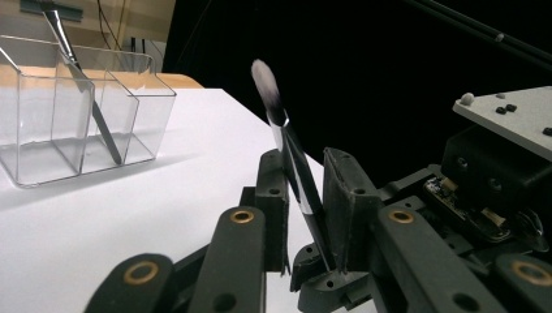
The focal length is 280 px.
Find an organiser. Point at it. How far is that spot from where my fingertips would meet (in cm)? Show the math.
Where the fingertips would meet: pixel (300, 175), depth ≈ 11.4 cm
Organiser: pixel (54, 149), depth ≈ 22.8 cm
Ahead = object depth - fingertip depth = 22.8 - 11.4 = 11.4 cm
Right of the fingertips ≈ -19.1 cm
Down from the fingertips ≈ -1.3 cm
Total distance = sqrt(ahead^2 + right^2 + down^2) = sqrt(11.4^2 + (-19.1)^2 + (-1.3)^2) = 22.3 cm
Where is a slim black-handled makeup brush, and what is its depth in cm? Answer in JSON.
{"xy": [57, 33], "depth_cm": 22.8}
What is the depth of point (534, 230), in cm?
14.1
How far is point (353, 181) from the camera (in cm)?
8.2
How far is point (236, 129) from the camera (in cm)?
47.9
